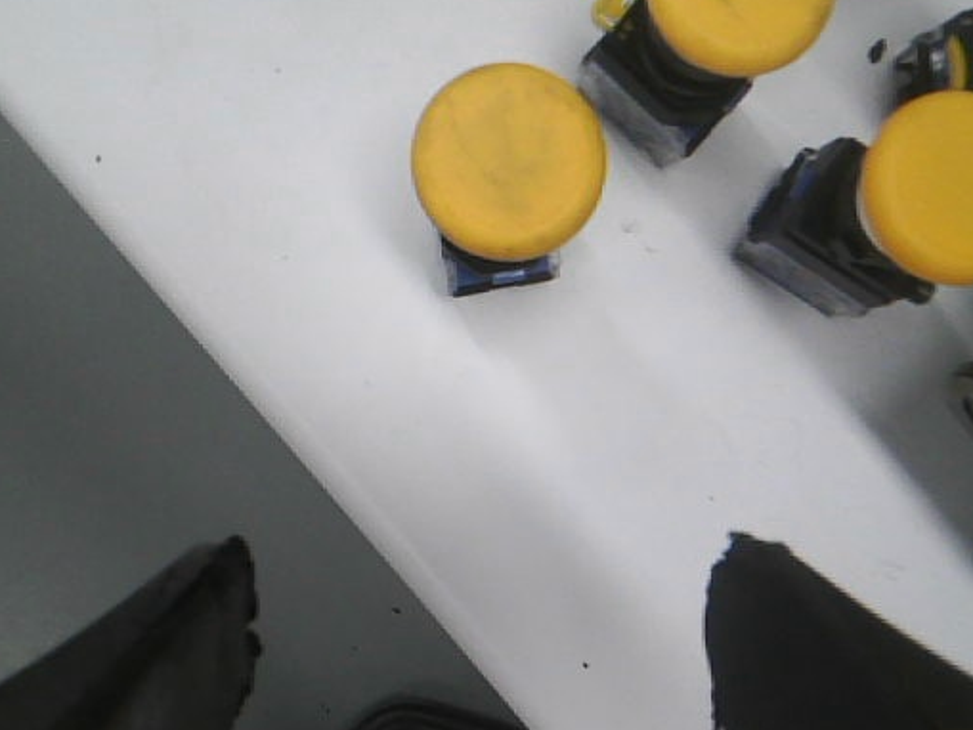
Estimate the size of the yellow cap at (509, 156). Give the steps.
True size ≈ 3.8 cm
Edges: (509, 64), (509, 260)
Size in pixels = 260 - 64 = 196 px
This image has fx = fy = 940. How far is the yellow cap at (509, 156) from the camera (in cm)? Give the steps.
Depth = focal length * true size / size in pixels = 940 * 3.8 / 196 = 18.2 cm
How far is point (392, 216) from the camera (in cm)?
25.2
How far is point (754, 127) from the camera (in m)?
0.260
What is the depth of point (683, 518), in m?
0.255
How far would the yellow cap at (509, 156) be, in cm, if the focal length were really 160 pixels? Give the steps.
Depth = focal length * true size / size in pixels = 160 * 3.8 / 196 = 3.1 cm
